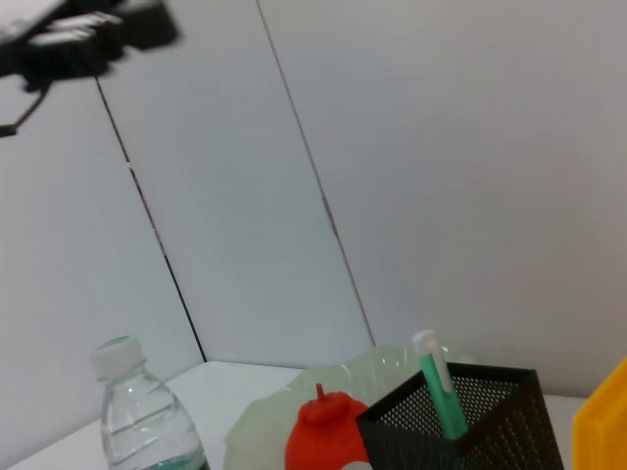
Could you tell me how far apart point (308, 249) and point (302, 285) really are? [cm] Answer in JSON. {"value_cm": 5.5}
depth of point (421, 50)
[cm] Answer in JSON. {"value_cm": 48.2}
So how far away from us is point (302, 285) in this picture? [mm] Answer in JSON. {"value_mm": 712}
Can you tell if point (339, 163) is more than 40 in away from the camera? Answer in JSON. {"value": false}
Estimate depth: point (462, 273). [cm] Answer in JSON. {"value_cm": 53.3}
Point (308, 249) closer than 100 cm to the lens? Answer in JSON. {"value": true}
